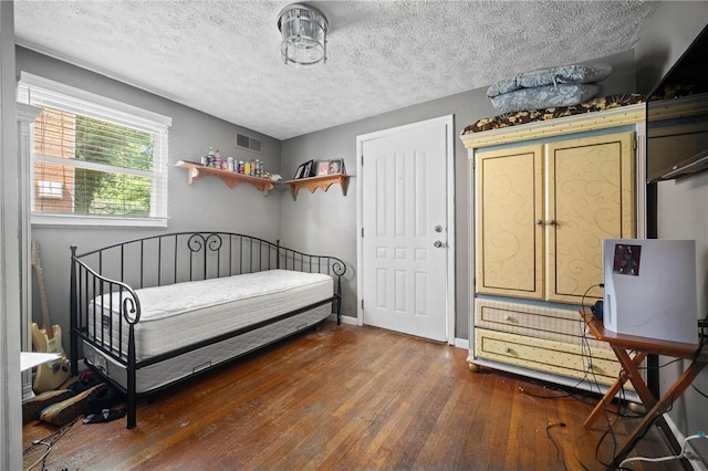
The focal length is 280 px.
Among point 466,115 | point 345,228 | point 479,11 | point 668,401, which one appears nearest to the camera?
point 668,401

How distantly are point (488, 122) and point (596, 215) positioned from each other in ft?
3.13

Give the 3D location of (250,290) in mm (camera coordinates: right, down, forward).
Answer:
(-900, 476, 2475)

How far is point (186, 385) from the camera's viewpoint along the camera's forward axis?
203 cm

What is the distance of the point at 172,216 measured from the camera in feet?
9.41

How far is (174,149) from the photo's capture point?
2881mm

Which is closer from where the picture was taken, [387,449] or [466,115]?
[387,449]

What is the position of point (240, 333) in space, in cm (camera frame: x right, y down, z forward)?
(-89, 77, 223)

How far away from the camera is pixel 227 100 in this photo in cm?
283

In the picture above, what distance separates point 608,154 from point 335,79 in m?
2.06

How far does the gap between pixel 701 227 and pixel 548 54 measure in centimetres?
157

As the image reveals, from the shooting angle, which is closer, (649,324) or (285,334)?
(649,324)

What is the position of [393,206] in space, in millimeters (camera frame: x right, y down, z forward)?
(432, -322, 3129)

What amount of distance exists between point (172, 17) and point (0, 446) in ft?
7.03

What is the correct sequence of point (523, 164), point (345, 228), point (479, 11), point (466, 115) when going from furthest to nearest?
point (345, 228)
point (466, 115)
point (523, 164)
point (479, 11)

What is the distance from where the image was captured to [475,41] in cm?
196

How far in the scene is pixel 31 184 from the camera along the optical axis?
6.57 feet

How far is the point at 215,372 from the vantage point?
2234 millimetres

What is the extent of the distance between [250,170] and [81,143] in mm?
1507

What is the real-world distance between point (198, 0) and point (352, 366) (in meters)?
2.65

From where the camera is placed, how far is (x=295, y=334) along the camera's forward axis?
2.97 meters

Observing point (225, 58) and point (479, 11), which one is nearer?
point (479, 11)

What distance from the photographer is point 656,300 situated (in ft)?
3.95
